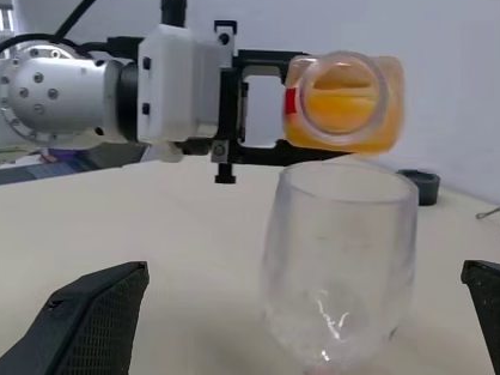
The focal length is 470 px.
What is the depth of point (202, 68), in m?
0.204
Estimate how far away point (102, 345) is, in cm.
7.7
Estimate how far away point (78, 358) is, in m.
0.068
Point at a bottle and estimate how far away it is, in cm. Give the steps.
Location: (342, 106)
Edges: (284, 97), (404, 106)
Apparent span = sqrt((404 - 284)^2 + (106 - 97)^2) = 120 px
Actual span ≈ 5.2 cm
Depth = focal length * actual span / apparent span = 470 * 5.2 / 120 = 20.4 cm
